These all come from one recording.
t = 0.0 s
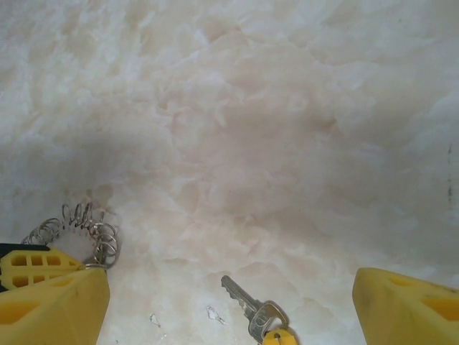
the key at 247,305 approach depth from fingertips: 0.062m
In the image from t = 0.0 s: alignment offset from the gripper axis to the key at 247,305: Right 0.012m, down 0.086m
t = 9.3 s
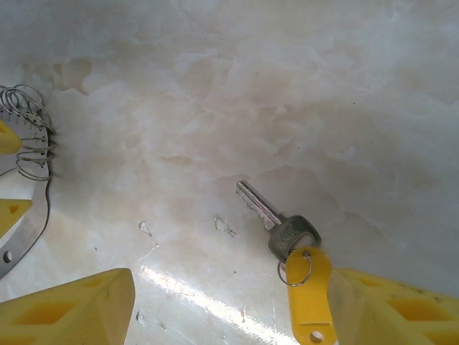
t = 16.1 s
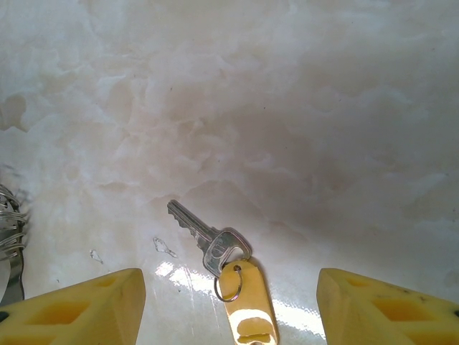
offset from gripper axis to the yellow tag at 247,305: Right 0.008m, down 0.043m
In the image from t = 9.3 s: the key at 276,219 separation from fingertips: 0.061m
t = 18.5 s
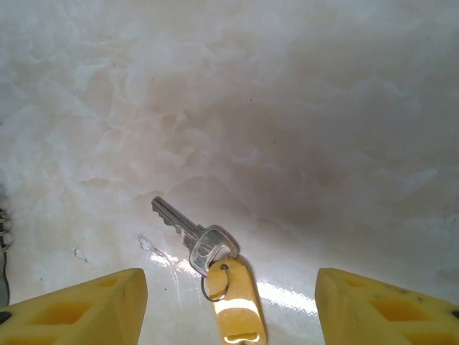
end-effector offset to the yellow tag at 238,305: Right 0.004m, down 0.040m, forward 0.024m
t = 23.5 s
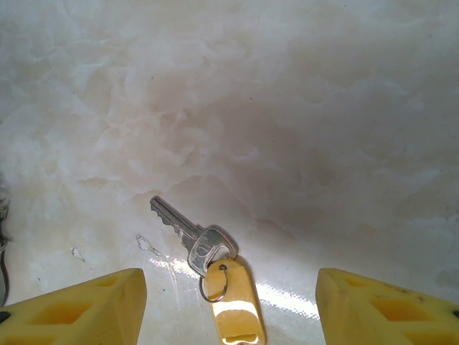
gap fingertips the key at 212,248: 0.044m
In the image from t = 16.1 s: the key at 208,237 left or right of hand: Left
